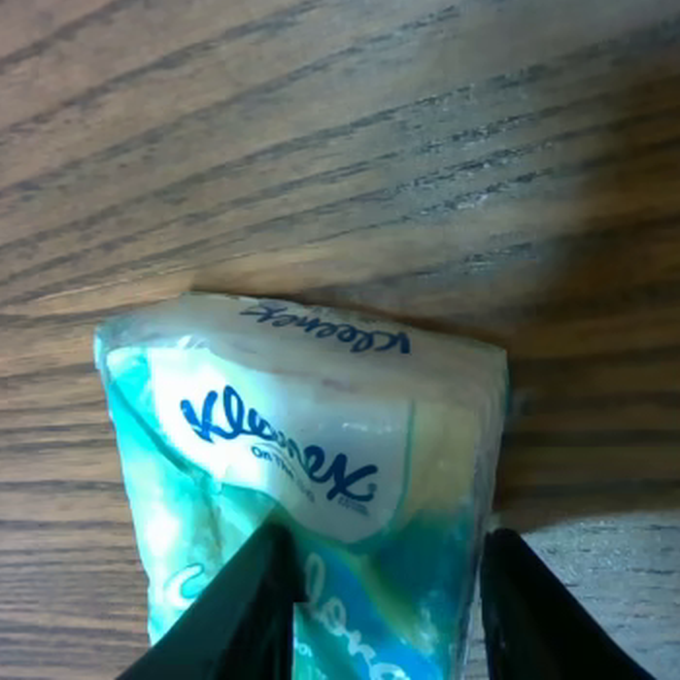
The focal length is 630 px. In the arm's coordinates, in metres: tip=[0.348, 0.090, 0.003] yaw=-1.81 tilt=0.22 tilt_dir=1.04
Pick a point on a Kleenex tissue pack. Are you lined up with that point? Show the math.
Kleenex tissue pack: at (306, 416)
Spot straight below the gripper: (404, 558)
Offset right in the picture ≈ -0.012 m
Offset up in the picture ≈ 0.027 m
Picture right, in the arm's axes = (cos(yaw), sin(yaw)) = (cos(-1.81), sin(-1.81)) = (-0.237, -0.972)
Picture up, in the arm's axes = (-sin(yaw), cos(yaw)) = (0.972, -0.237)
Move = offset right · picture right + offset up · picture up = -0.012 · (-0.237, -0.972) + 0.027 · (0.972, -0.237) = (0.029, 0.005) m
Target = tip + move = (0.348, 0.090) + (0.029, 0.005) = (0.377, 0.095) m
Length of the move = √(0.029² + 0.005²) = 0.029 m
Lined up (within 0.02 m)? 0.029 ≥ 0.02, so no
